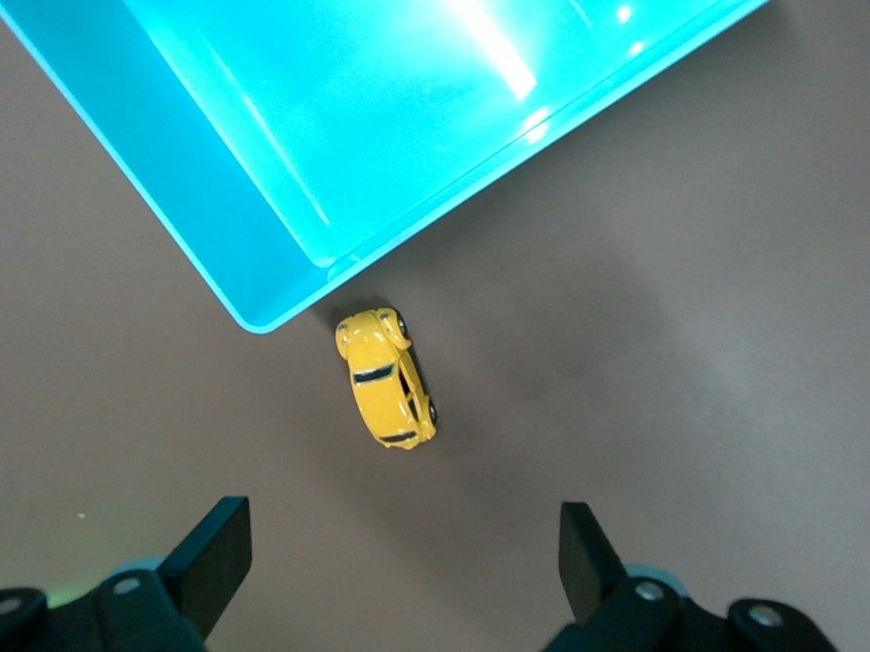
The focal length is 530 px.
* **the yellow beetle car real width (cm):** 4.7
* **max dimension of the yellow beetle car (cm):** 10.5
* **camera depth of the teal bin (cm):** 33.1
